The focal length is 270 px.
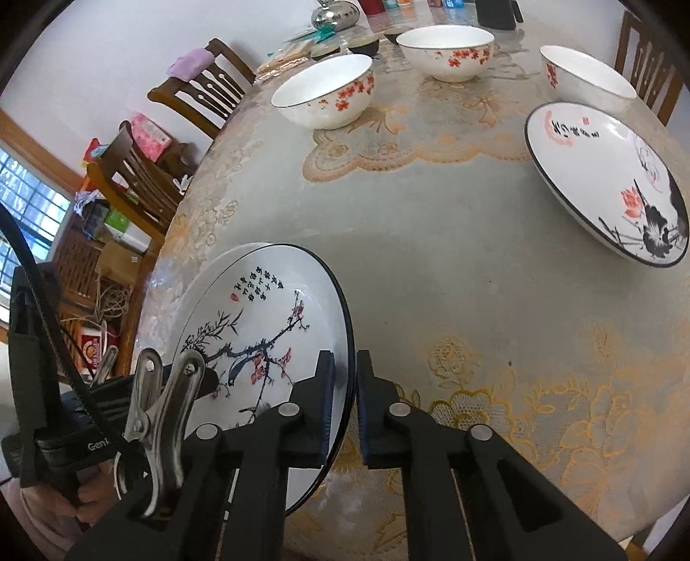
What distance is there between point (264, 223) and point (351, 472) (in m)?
0.232

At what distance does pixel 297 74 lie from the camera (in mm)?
258

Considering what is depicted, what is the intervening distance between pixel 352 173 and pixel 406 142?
6.4cm

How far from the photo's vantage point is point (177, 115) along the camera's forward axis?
1.097 metres

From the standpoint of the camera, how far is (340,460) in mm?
150

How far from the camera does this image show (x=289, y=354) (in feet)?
0.495

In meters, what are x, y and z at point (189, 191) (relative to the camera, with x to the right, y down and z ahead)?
(-0.262, -0.164, 0.368)

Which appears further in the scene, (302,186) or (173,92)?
(173,92)

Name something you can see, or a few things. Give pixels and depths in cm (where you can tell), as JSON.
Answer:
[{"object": "lace-covered table", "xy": [431, 216]}, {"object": "plum plate", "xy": [259, 328], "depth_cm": 16.7}]

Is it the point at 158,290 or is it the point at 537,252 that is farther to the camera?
the point at 158,290

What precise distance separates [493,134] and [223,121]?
3.260ft

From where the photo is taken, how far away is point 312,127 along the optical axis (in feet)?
0.837

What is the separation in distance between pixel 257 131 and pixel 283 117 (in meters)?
0.050

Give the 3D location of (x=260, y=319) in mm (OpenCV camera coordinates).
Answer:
(-56, 20, 169)

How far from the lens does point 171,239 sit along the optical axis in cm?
33.2

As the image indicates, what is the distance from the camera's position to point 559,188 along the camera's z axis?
0.399 ft

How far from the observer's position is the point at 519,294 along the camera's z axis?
5.71 inches

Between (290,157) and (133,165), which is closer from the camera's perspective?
(290,157)
